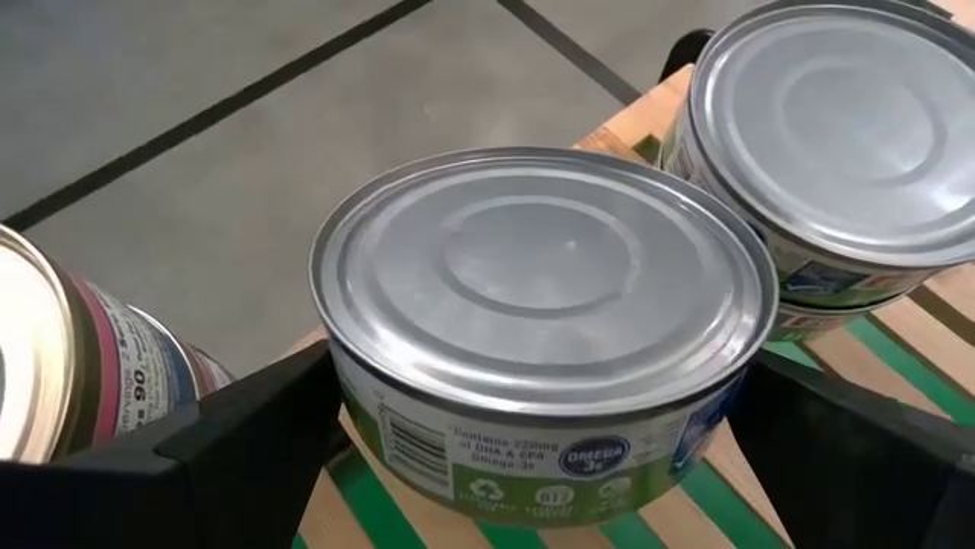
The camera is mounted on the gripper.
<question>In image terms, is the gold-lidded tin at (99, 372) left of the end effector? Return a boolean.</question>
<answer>True</answer>
